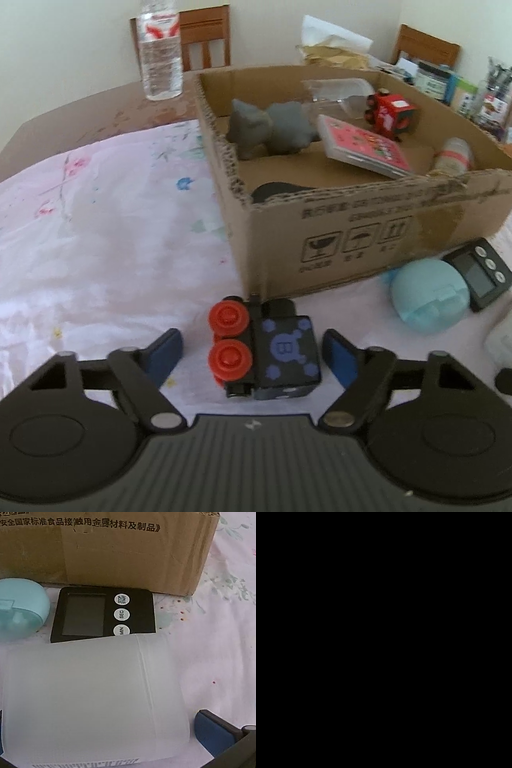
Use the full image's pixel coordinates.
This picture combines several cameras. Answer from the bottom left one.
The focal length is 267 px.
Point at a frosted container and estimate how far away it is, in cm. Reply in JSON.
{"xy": [92, 700], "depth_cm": 11.6}
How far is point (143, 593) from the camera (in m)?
0.191
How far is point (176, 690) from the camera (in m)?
0.122
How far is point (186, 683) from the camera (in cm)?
16.4
